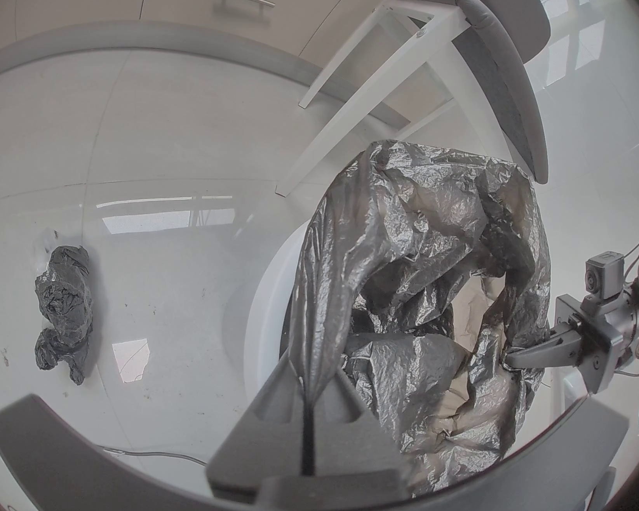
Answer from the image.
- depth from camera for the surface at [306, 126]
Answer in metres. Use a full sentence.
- The depth of the surface at [306, 126] is 0.532m.
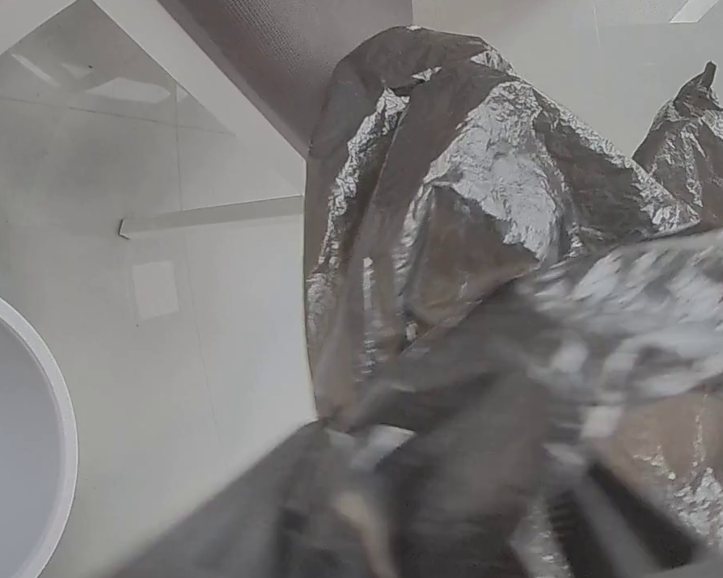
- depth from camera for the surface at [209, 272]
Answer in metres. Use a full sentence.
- The depth of the surface at [209, 272] is 0.796m.
